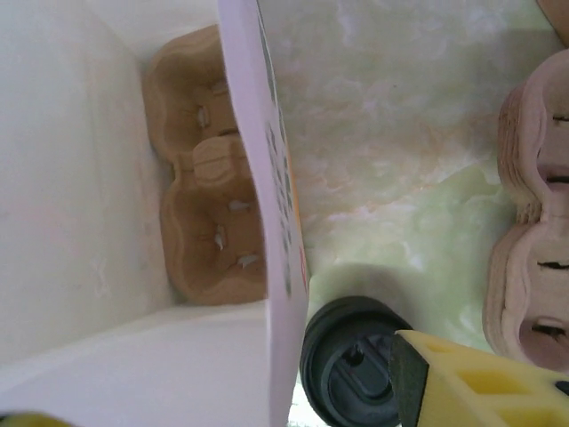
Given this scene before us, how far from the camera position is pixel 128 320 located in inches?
8.21

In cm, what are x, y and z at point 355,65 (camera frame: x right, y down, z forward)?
(6.1, -13.3, 30.8)

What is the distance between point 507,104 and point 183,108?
25.0 cm

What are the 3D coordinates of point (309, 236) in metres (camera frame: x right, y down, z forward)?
(0.020, 0.019, 0.299)

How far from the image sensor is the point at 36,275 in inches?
5.88

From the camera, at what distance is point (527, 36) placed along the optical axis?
0.29 meters

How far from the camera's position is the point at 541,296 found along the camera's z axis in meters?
0.25

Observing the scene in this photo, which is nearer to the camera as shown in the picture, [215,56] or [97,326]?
[97,326]

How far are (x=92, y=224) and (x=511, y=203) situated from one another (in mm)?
308

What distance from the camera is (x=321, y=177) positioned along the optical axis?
30.3 cm

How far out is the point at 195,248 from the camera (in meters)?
0.28

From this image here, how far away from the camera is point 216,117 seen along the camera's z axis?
0.31 m

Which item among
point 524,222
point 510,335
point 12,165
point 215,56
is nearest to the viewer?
point 12,165

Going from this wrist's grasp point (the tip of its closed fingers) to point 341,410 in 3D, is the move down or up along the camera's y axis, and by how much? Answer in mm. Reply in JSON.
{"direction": "down", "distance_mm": 91}

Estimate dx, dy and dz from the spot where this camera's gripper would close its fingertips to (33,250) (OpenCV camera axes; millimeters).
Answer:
(-113, -20, 58)

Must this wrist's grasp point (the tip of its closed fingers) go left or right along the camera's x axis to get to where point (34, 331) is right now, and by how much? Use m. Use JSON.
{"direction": "left", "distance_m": 0.108}

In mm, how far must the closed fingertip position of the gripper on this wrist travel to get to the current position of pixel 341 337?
148

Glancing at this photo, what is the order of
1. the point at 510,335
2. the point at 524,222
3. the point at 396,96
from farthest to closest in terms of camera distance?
1. the point at 396,96
2. the point at 524,222
3. the point at 510,335

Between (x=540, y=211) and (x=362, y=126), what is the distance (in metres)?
0.15

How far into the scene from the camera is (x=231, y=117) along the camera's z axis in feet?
1.02

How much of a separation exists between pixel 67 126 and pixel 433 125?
27.0 centimetres

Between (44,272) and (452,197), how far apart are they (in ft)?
0.93

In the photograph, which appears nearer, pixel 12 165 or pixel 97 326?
pixel 12 165

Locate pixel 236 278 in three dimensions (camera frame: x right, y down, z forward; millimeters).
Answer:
(-38, 48, 257)

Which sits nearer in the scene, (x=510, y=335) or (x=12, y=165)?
(x=12, y=165)

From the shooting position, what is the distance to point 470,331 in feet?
0.91

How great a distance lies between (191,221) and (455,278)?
221 mm
